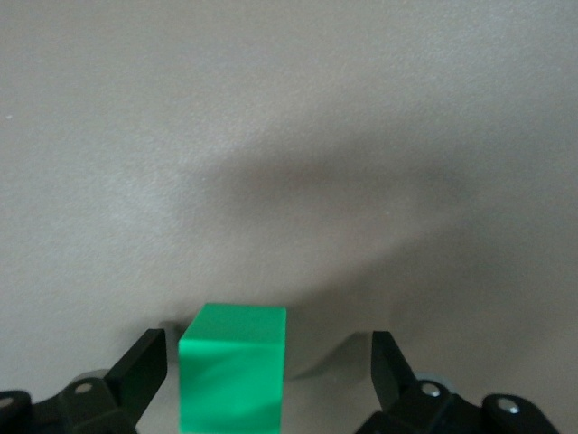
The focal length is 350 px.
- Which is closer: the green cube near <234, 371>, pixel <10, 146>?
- The green cube near <234, 371>
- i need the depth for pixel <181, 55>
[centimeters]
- Approximately 13.7 centimeters
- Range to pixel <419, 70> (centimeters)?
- Approximately 13.6 centimeters
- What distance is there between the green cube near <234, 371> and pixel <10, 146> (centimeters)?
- Approximately 12.8 centimeters
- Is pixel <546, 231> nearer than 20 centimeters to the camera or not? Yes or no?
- Yes
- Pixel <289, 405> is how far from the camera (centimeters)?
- Approximately 15.3 centimeters
